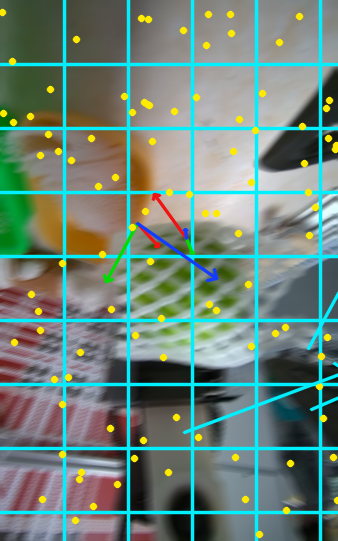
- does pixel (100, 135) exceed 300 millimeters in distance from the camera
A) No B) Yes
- A
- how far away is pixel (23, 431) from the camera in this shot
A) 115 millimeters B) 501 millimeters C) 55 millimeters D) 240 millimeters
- B
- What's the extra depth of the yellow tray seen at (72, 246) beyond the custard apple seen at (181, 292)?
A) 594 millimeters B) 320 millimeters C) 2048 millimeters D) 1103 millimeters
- B
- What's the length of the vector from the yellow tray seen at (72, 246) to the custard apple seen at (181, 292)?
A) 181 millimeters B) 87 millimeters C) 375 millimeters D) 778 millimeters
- C
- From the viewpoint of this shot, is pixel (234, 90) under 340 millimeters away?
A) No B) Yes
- B
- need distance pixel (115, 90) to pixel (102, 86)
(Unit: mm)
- 15 millimeters.
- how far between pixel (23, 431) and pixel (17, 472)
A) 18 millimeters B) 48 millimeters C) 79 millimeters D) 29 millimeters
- C
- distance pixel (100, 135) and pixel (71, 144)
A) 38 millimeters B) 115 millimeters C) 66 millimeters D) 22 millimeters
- A
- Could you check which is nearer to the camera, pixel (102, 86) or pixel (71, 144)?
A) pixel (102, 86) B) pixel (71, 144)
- B
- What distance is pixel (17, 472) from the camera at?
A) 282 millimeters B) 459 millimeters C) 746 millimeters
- B
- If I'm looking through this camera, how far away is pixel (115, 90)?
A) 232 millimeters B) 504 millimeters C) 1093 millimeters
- A
